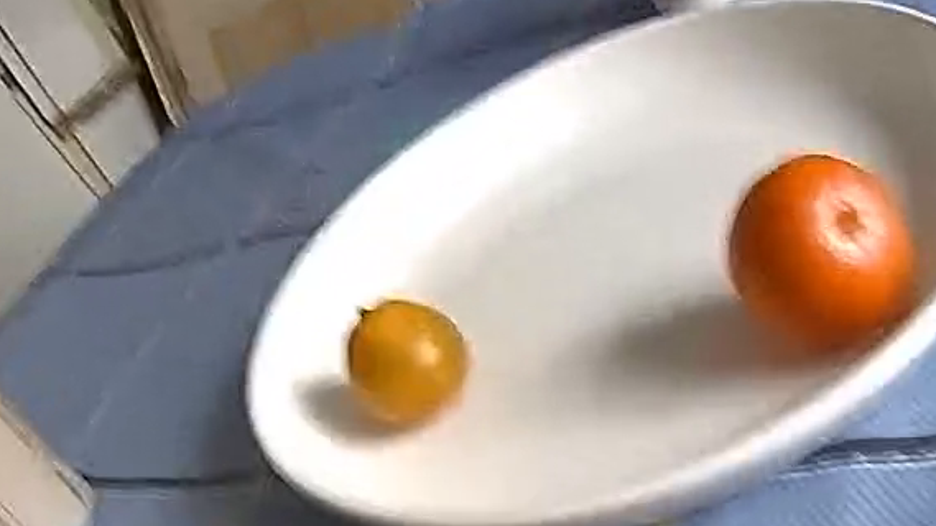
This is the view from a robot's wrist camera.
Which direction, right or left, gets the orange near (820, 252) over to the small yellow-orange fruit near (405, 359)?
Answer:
Left.
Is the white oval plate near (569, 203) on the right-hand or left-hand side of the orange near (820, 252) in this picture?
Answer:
Left.
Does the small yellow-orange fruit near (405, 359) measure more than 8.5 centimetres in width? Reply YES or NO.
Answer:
NO.
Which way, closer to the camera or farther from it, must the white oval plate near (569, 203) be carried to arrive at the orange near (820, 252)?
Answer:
Closer.
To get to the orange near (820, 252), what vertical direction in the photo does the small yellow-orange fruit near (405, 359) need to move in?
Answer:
Up.
